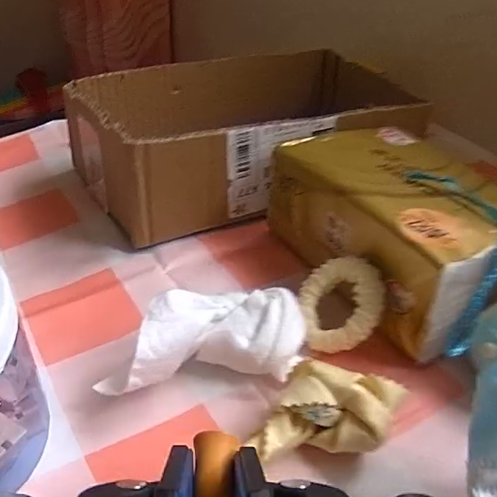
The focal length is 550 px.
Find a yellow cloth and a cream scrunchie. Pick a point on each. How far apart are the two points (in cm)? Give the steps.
Yellow cloth: at (329, 407), depth ≈ 20.1 cm
Cream scrunchie: at (353, 272), depth ≈ 24.6 cm
Gap in the image plane ≈ 6.0 cm
Depth gap = 24.6 − 20.1 = 4.5 cm
Total distance = √(gap in the image plane² + depth gap²) = √(6.0² + 4.5²) = 7.5 cm
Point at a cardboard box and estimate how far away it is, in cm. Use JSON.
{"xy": [170, 146], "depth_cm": 27.7}
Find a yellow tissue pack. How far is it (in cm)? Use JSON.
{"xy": [341, 196], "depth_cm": 25.6}
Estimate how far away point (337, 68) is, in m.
0.419
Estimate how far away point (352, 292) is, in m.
0.261
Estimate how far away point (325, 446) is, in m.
0.213
